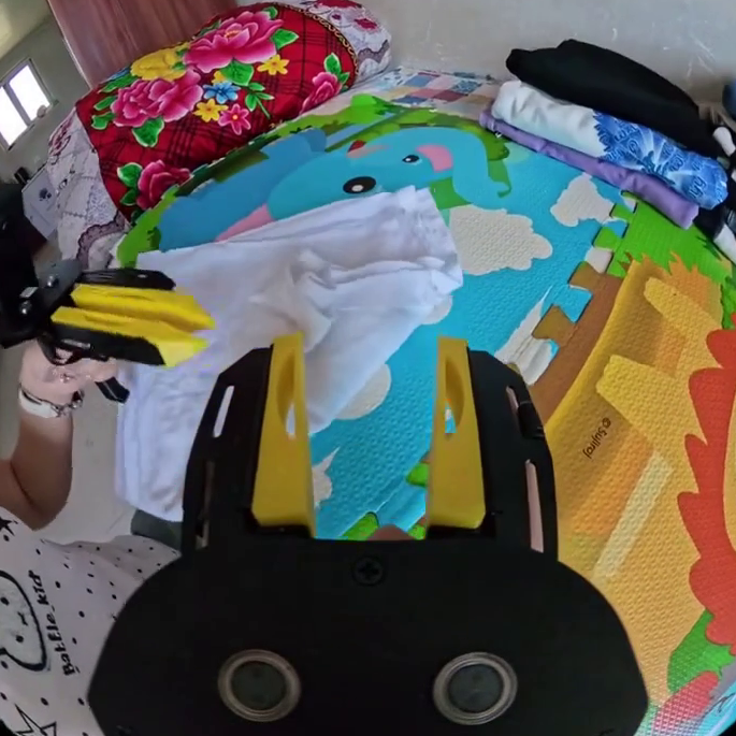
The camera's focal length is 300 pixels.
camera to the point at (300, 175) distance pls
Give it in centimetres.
41.2cm.
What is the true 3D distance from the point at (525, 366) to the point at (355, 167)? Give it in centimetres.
38.2cm.
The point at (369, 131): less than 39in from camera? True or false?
True.
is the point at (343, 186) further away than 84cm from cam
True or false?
False.
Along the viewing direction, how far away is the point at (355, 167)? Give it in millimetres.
398mm.
